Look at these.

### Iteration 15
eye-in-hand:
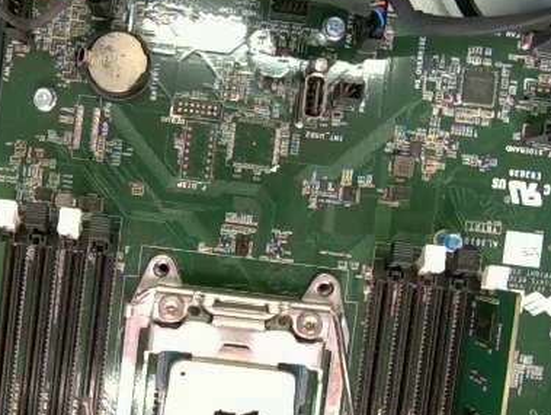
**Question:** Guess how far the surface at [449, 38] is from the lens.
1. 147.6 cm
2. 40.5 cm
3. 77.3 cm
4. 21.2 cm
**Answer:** 4. 21.2 cm

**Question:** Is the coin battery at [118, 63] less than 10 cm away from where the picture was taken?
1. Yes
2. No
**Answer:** 2. No


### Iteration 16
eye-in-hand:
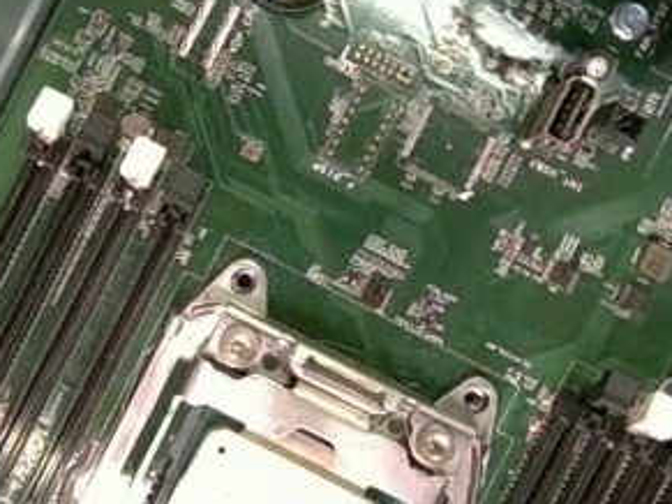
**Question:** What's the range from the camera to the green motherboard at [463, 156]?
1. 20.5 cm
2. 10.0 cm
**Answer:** 1. 20.5 cm


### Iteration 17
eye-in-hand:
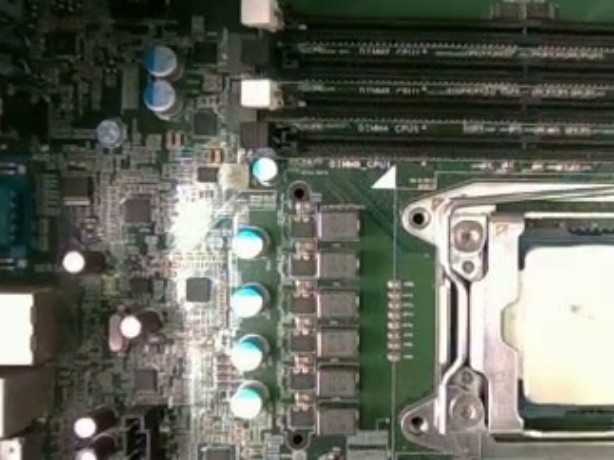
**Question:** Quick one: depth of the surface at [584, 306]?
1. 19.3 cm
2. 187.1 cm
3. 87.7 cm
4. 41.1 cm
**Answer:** 1. 19.3 cm

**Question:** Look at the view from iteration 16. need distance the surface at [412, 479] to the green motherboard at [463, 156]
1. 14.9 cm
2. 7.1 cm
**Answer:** 2. 7.1 cm


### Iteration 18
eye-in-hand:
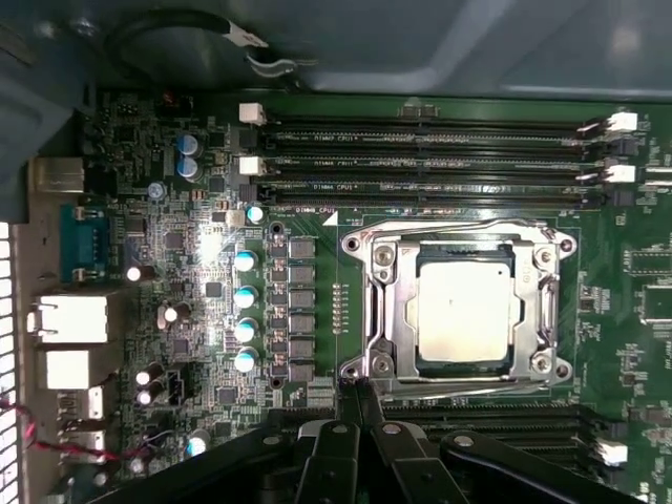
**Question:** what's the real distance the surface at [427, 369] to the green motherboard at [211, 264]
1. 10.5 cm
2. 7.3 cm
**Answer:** 1. 10.5 cm

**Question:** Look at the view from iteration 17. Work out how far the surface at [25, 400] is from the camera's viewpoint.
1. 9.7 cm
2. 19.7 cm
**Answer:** 2. 19.7 cm

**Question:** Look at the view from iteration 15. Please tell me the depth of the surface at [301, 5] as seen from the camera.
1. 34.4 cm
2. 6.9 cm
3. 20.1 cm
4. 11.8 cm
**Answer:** 3. 20.1 cm

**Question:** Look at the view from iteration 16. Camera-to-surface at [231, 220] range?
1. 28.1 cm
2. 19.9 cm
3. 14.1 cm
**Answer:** 2. 19.9 cm

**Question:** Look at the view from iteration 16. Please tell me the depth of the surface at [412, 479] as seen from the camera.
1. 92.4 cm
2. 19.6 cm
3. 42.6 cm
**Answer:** 2. 19.6 cm

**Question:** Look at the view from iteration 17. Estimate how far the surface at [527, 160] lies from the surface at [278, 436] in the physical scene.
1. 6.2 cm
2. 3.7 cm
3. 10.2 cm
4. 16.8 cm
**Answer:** 3. 10.2 cm

